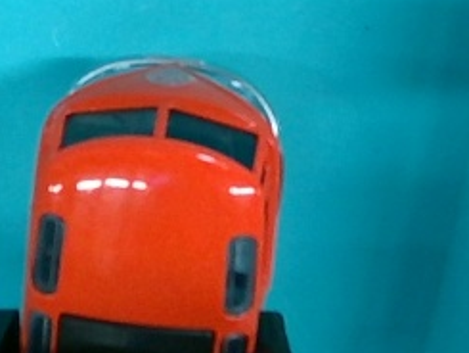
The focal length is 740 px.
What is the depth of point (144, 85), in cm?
13.8
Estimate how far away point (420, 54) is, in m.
0.212
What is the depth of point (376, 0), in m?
0.206
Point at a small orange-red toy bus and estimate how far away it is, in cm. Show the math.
Pixel: (161, 152)
Edges: (25, 290), (257, 315)
Size in the image = √((257 − 25)² + (315 − 290)²) = 233 px
Physical size ≈ 4.0 cm
Distance = focal length × physical size / size in the image = 740 × 4.0 / 233 = 12.7 cm
